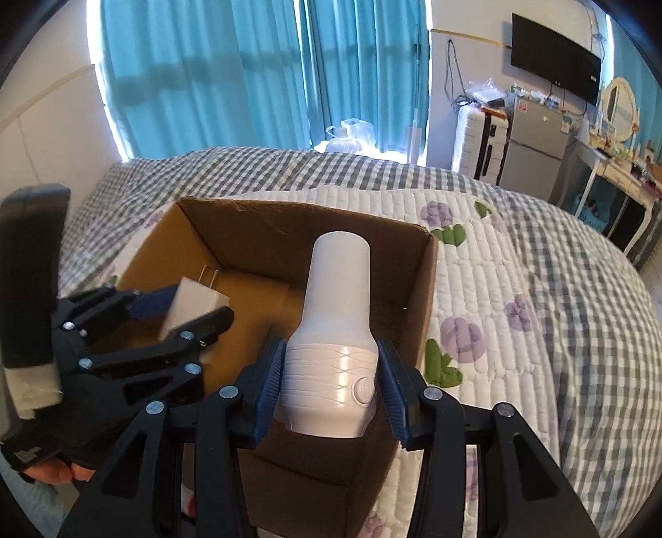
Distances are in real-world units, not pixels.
Distance from the spot at (260, 148) to the spot at (378, 353)? Round it. -> 50 cm.
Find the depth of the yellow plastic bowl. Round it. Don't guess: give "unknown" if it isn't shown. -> unknown
Find the charger and give the pixel. Don't guess: give "unknown" if it isn't shown. -> (188, 297)
